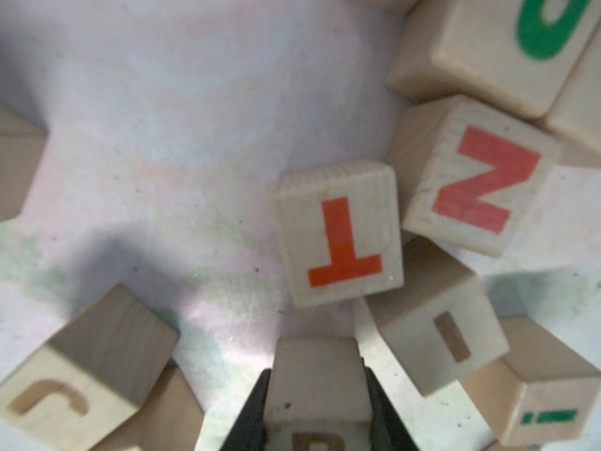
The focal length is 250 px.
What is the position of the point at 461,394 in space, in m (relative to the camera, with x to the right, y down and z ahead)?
(0.077, 0.075, 0.115)

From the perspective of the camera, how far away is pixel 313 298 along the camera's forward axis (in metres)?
0.064

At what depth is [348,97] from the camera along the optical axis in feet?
0.250

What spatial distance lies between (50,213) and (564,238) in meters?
0.181

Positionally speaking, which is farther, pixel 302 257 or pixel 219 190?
pixel 219 190

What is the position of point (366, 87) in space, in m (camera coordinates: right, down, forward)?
(0.020, -0.038, 0.075)

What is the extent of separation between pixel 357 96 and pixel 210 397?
0.124m

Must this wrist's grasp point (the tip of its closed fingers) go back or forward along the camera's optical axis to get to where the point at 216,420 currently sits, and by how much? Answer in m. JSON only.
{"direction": "forward", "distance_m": 0.020}

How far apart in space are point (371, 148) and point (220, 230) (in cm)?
5.6

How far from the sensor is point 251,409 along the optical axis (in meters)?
0.072

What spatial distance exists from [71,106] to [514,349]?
0.162m

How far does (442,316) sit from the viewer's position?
0.066 m

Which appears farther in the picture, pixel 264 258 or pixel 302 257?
pixel 264 258

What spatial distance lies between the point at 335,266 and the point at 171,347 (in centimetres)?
7.2

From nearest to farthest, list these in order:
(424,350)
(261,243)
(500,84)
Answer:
(500,84) → (424,350) → (261,243)

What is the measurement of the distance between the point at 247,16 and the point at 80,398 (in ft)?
0.347

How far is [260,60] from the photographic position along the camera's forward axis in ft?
0.240

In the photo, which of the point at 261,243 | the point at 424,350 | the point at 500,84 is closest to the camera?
the point at 500,84

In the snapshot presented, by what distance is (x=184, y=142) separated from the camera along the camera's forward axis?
7.9 centimetres

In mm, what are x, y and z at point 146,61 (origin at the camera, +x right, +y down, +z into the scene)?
(-42, -42, 72)

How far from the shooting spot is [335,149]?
8.1cm

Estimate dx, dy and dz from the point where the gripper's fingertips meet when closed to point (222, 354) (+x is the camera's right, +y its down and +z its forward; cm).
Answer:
(-3.6, -0.4, 0.9)

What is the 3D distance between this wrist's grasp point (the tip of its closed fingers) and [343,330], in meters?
0.020

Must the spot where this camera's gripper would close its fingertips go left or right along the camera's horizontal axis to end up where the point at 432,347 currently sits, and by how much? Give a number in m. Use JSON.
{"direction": "right", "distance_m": 0.033}

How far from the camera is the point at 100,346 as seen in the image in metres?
0.076

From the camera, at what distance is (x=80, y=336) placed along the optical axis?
0.073 metres
